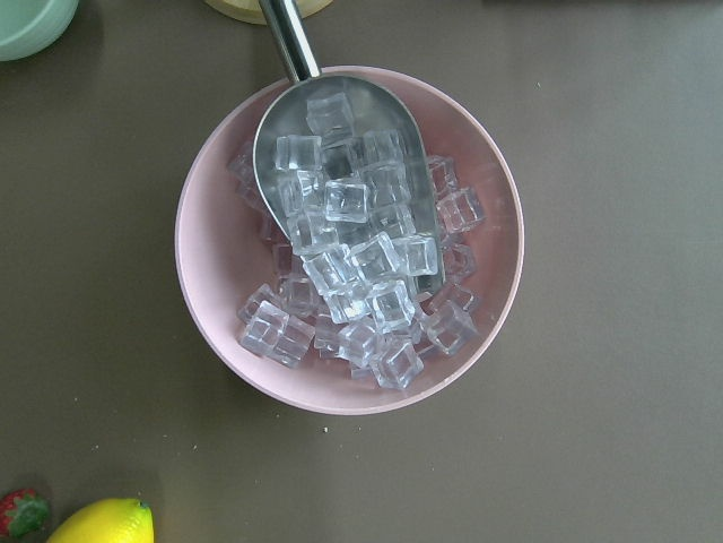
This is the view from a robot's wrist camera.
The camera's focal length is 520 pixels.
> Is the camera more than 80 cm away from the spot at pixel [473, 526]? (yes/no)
no
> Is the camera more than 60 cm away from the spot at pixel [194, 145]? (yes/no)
no
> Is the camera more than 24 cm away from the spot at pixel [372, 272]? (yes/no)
yes
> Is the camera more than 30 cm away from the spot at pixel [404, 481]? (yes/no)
yes
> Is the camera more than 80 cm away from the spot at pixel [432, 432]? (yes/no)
no
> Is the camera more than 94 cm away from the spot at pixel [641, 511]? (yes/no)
no
